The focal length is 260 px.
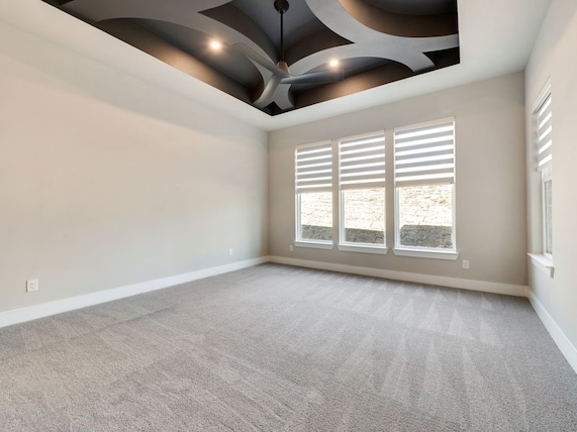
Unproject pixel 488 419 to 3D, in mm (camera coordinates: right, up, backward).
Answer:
(1089, -1107, -1391)

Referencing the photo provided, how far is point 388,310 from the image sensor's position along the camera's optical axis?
117 inches

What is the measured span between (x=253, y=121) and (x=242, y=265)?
2.90m

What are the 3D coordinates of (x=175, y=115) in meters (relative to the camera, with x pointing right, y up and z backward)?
(-1.75, 1.56, -4.12)

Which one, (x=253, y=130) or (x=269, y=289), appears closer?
(x=269, y=289)

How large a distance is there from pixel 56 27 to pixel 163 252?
2.82 meters

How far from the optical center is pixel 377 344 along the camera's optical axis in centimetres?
222

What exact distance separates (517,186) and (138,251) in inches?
205

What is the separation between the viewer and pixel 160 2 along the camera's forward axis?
8.06ft

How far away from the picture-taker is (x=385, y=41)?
294 centimetres

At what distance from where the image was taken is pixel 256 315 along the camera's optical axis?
9.49ft

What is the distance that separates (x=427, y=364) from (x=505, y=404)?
478 millimetres

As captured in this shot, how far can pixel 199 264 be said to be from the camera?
449 cm

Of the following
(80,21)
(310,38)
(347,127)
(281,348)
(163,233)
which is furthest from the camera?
(347,127)

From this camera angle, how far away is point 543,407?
57.9 inches

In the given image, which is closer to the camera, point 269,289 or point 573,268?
point 573,268

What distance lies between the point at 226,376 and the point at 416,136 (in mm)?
4101

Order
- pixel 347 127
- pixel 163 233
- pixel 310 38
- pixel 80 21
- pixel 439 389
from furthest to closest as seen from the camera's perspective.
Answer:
1. pixel 347 127
2. pixel 163 233
3. pixel 310 38
4. pixel 80 21
5. pixel 439 389

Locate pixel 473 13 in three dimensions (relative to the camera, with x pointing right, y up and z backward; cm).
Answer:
(173, 189, -239)

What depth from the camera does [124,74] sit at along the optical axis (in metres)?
3.57

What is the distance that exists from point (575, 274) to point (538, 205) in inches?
59.8

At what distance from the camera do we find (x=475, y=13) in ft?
7.85

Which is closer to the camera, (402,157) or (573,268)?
(573,268)
